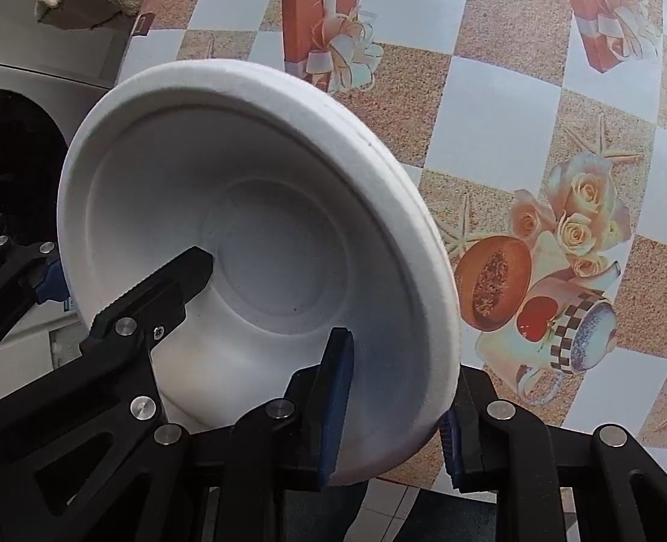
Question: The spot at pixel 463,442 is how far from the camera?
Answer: 0.070m

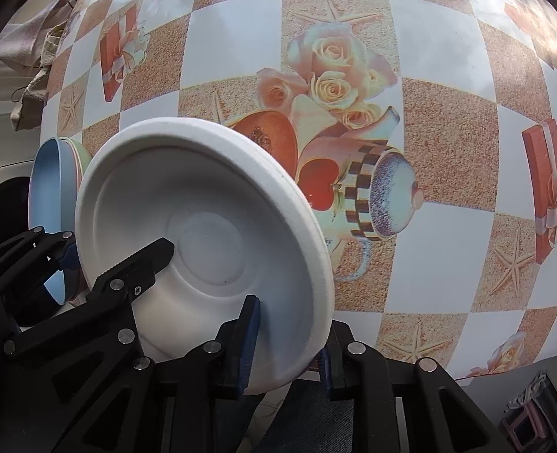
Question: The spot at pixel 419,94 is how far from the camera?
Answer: 0.116m

